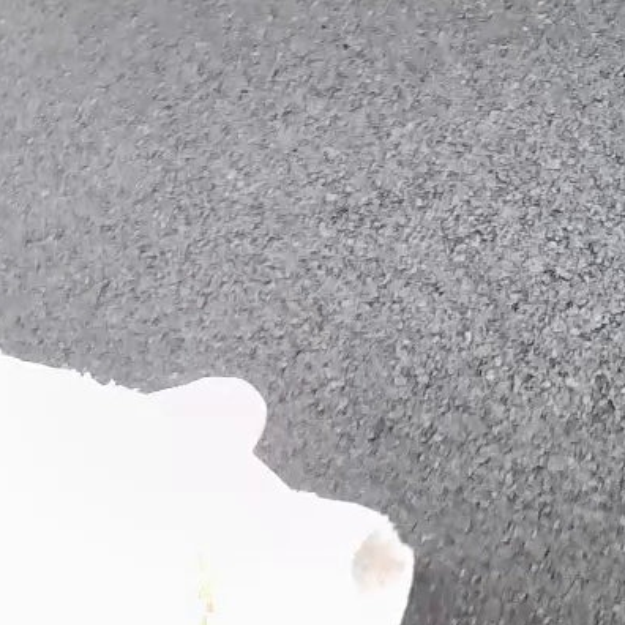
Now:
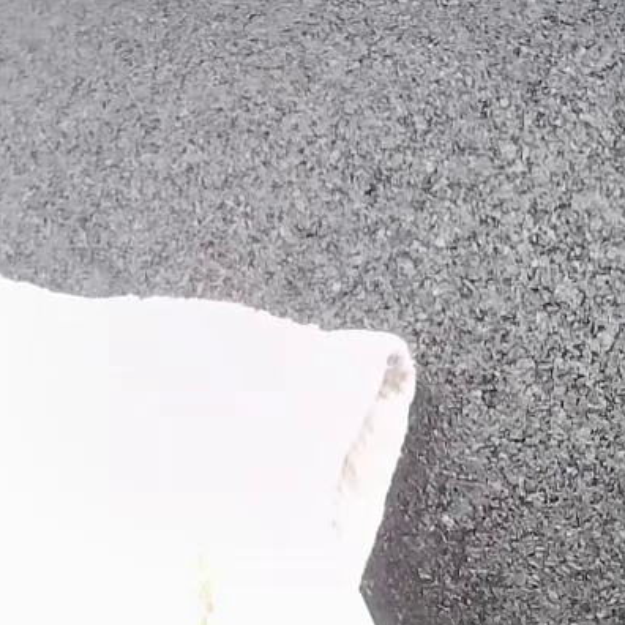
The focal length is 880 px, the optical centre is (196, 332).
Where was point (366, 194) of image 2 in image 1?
[370, 444]
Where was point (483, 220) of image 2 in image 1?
[469, 477]
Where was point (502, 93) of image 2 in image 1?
[497, 352]
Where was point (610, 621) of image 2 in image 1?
out of view
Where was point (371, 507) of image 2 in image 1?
out of view
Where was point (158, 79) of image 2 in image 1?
[182, 296]
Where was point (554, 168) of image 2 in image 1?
[536, 431]
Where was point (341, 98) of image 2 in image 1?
[351, 343]
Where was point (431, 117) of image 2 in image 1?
[431, 372]
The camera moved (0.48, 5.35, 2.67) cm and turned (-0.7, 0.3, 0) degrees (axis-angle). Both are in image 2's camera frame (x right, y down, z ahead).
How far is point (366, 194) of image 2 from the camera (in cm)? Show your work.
In image 1: (370, 444)
Lens distortion: small
Corrected for the turn = (370, 444) rotated by (0.7, -0.3, 0) degrees = (365, 433)
Parallax in y = 433 - 194 = 239 px
Pixels from centre = 433 - 332 = 101 px
Depth = (focal length · move down - pixels from centre · move ahead) / parallax = (880 · 5.35 - 101 · 2.67) / 239 = (4708 - 269.67) / 239 = 4438.33 / 239 = 18.6 cm
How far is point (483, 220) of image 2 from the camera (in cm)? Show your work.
In image 1: (469, 477)
Lens distortion: too large to triangulate
Depth by eye ≈ 16.5 cm
